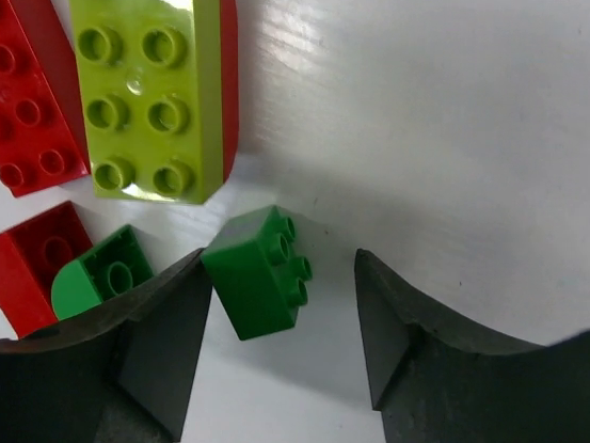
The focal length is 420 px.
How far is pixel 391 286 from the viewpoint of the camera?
4.15 inches

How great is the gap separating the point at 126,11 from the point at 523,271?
0.144 m

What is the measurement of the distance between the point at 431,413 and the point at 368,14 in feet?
0.354

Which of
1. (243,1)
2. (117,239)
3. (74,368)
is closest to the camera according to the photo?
(74,368)

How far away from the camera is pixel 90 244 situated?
16.3 cm

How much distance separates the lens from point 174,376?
0.356 ft

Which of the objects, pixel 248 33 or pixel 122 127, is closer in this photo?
pixel 122 127

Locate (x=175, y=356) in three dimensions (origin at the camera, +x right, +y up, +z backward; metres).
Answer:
(-0.031, -0.035, -0.109)

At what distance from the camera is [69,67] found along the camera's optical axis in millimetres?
132

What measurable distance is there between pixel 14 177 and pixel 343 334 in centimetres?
12.8

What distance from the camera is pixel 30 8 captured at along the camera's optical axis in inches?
4.83

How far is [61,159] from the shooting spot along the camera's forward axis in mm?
128

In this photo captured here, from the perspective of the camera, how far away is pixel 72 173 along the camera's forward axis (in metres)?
0.134

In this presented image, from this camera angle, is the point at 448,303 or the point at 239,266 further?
the point at 448,303

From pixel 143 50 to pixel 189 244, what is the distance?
80 millimetres

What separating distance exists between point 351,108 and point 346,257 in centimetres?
5.2

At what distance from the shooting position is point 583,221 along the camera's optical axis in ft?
0.442

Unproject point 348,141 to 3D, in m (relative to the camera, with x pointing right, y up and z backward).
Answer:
(0.017, 0.026, -0.136)

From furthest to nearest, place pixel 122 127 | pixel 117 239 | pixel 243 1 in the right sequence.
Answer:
pixel 117 239 → pixel 243 1 → pixel 122 127

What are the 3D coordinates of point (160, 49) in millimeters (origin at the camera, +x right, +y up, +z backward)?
(-32, 41, -97)

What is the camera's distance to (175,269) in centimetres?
12.2

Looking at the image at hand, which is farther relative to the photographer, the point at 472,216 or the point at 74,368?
the point at 472,216

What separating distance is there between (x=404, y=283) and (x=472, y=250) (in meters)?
0.047
